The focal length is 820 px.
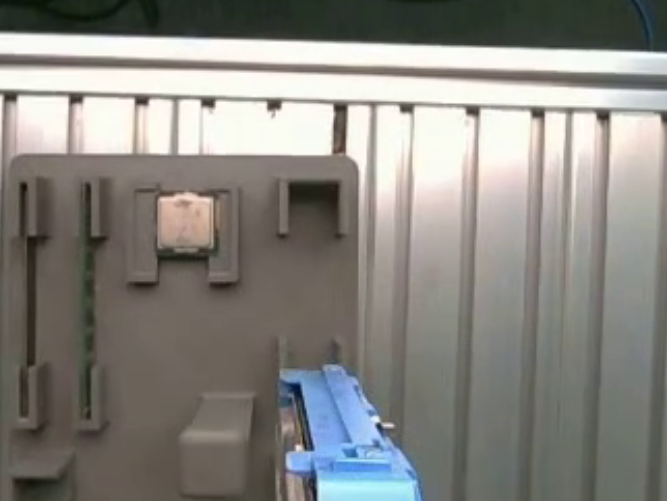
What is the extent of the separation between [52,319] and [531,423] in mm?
293

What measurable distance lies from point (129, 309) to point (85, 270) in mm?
35

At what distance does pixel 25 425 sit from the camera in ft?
1.49

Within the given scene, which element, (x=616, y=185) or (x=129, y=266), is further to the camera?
(x=616, y=185)

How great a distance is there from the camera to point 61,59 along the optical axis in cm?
48.5

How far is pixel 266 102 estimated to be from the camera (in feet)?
1.62

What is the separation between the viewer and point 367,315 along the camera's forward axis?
0.50m

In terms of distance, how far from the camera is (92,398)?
460 millimetres

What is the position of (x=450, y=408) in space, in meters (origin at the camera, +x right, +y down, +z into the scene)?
(0.070, 0.096, 0.499)

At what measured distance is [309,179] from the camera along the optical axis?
1.485 ft

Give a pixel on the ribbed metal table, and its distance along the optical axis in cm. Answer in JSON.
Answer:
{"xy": [665, 381], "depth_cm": 50.6}

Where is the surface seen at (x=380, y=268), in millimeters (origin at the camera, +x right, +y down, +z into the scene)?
(28, 11, 497)

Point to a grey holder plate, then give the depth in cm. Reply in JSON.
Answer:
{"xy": [129, 359], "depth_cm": 48.0}

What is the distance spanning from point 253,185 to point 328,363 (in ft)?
0.37

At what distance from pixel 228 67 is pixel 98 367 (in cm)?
19.3

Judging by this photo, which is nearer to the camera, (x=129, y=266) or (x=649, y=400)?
(x=129, y=266)

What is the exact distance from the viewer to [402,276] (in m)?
0.50

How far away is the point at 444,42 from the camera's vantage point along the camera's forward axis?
1329 millimetres

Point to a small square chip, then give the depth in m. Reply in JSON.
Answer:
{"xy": [183, 224], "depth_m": 0.470}
